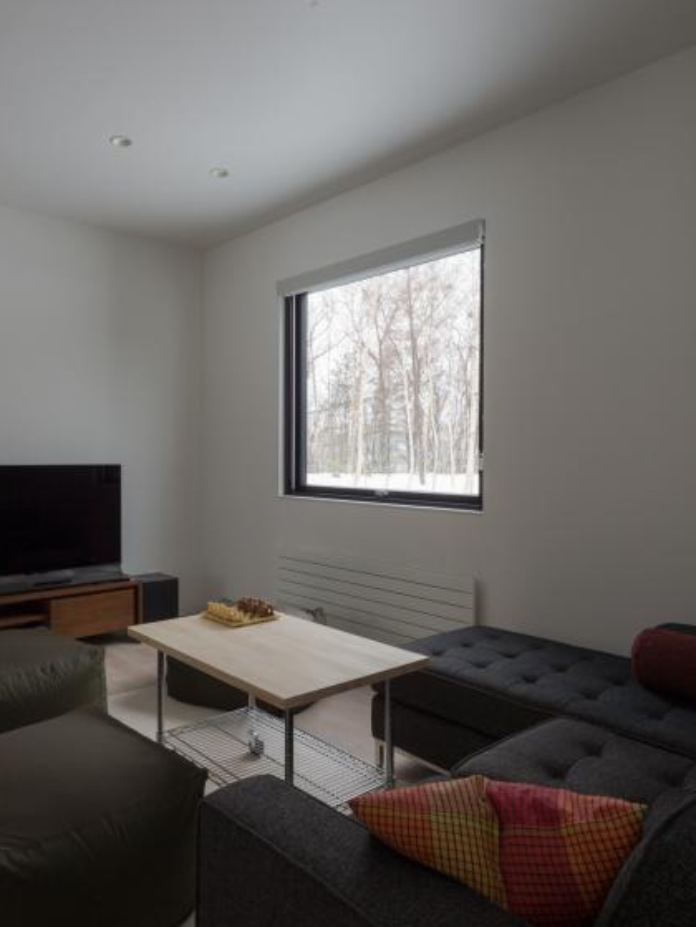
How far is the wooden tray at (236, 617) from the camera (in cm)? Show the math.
Endpoints: (202, 612), (276, 620)
Physical span ≈ 29.3 cm
Apparent span = √((276 - 202)² + (620 - 612)²) = 74 px
Focal length ≈ 690 px
Distance = focal length × physical span / apparent span = 690 × 29.3 / 74 = 273.2 cm
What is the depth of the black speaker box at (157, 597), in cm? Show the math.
Endpoints: (156, 572), (156, 621)
Physical span ≈ 31.6 cm
Apparent span = 621 - 572 = 49 px
Distance = focal length × physical span / apparent span = 690 × 31.6 / 49 = 445.0 cm
